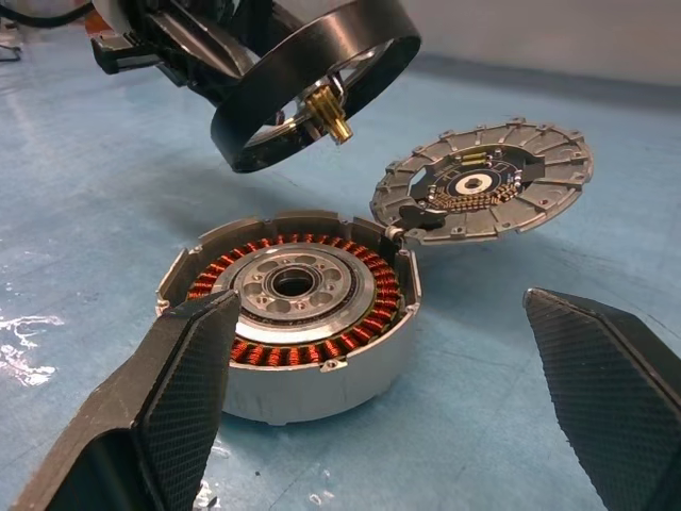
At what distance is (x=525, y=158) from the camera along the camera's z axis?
0.196 metres

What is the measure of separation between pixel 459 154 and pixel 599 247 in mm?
87

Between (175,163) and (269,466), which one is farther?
(175,163)

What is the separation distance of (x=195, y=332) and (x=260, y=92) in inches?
3.90

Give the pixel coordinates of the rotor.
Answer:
[314, 86]

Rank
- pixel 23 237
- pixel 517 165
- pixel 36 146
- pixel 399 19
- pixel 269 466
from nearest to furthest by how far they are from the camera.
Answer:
pixel 269 466, pixel 399 19, pixel 517 165, pixel 23 237, pixel 36 146

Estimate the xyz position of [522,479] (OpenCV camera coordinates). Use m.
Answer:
(0.056, 0.067, 0.125)

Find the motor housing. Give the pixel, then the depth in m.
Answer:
(297, 287), 0.171 m

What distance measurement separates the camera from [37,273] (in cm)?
21.6

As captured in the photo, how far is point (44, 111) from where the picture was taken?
455mm

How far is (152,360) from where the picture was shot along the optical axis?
6.8 cm

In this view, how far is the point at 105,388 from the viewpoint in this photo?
64 millimetres

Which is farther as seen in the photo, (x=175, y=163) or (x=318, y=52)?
(x=175, y=163)

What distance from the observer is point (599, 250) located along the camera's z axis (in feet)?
0.700

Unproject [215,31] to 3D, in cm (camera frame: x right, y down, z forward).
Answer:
(-4.8, -9.0, 16.7)

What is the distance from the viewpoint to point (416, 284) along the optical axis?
149mm

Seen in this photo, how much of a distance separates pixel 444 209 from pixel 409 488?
11.3cm

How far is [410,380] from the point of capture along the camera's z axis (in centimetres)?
15.7

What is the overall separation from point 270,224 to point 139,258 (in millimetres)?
82

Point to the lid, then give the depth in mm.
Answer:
(485, 186), 191 mm
